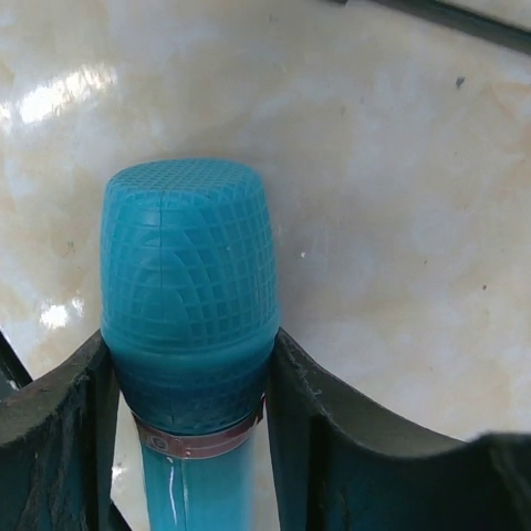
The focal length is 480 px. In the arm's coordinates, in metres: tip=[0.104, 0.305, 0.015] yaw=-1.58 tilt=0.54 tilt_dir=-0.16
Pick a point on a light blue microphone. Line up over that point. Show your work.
Light blue microphone: at (189, 320)
Going straight down, the gripper lands at: (195, 334)
Gap right in the image ≈ -0.003 m
Gap up in the image ≈ 0.022 m
Image right, in the arm's axes = (cos(yaw), sin(yaw)) = (cos(-1.58), sin(-1.58)) = (-0.009, -1.000)
Image up, in the arm's axes = (-sin(yaw), cos(yaw)) = (1.000, -0.009)
Move = gap right × image right + gap up × image up = -0.003 × (-0.009, -1.000) + 0.022 × (1.000, -0.009) = (0.022, 0.003) m
Target = tip + move = (0.104, 0.305) + (0.022, 0.003) = (0.126, 0.308) m
Length of the move = √(0.022² + 0.003²) = 0.022 m
Lined up already (within 0.02 m)? 0.022 ≥ 0.02, so no
